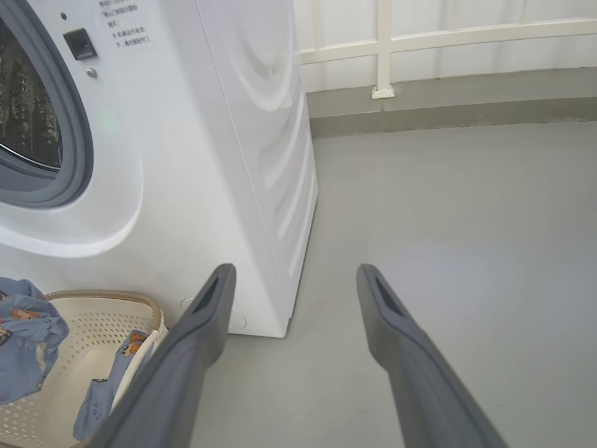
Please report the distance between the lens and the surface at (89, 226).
around 40.0 centimetres

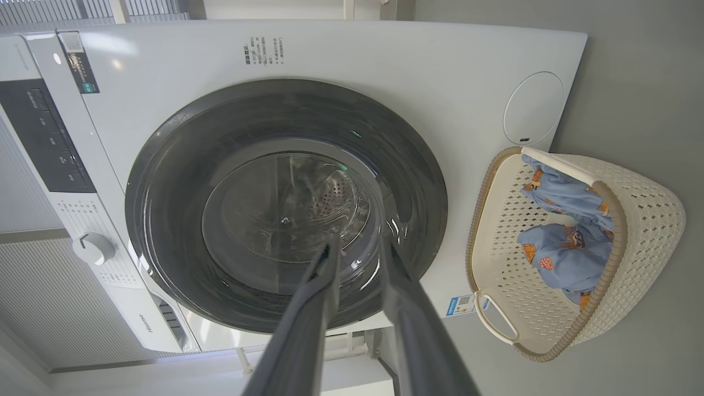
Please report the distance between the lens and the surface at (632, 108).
around 34.1 centimetres

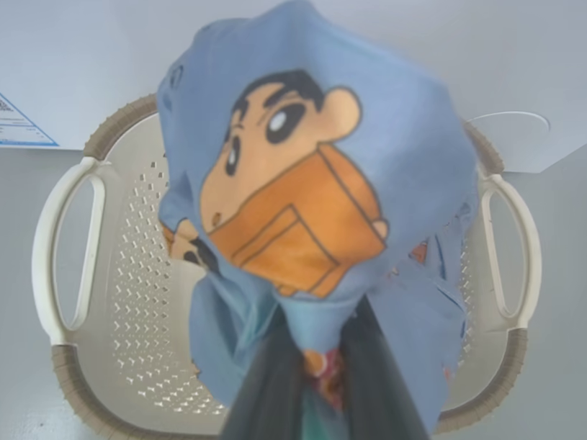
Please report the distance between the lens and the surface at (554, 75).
around 22.2 centimetres

